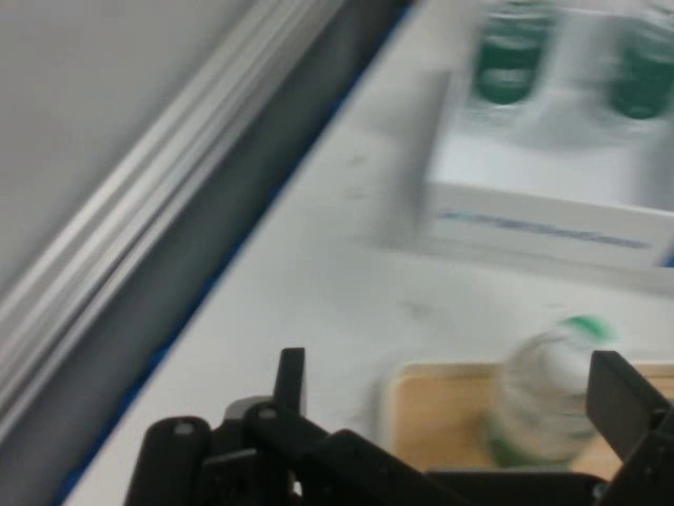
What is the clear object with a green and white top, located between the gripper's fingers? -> A bottle
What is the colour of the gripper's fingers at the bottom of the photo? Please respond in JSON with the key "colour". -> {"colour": "black"}
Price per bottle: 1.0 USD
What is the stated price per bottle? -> 1.0 USD
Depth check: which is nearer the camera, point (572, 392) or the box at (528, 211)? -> Point (572, 392).
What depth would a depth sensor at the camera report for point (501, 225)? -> It's about 18.7 inches away.
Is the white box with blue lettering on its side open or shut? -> Open
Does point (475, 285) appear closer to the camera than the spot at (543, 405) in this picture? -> No.
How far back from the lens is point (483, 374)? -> 17.6 inches from the camera.
